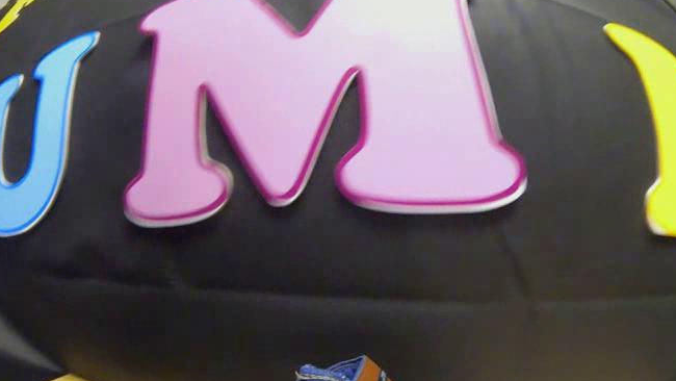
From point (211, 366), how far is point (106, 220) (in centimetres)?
31.0

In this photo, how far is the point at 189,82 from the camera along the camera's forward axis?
403mm

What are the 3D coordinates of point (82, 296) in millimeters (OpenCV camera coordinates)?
(-457, 180, 437)

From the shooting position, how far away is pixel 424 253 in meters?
0.349

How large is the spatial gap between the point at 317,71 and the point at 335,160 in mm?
124

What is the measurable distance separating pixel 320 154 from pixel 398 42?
182 millimetres

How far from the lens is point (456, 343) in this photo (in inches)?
13.72

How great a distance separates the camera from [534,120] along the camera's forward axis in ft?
1.086

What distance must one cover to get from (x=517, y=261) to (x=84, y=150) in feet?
2.133

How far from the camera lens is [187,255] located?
0.399 metres

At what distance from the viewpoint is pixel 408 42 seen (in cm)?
35.6

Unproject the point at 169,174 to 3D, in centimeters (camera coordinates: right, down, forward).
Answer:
(-22.5, -3.6, 41.2)

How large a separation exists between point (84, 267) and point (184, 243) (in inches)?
9.23

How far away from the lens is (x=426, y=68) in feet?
1.150

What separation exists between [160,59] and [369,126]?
0.327m

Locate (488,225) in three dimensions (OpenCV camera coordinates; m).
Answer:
(0.164, 0.036, 0.338)

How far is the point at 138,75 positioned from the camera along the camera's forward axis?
42.3 cm

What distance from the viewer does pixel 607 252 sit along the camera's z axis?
12.14 inches
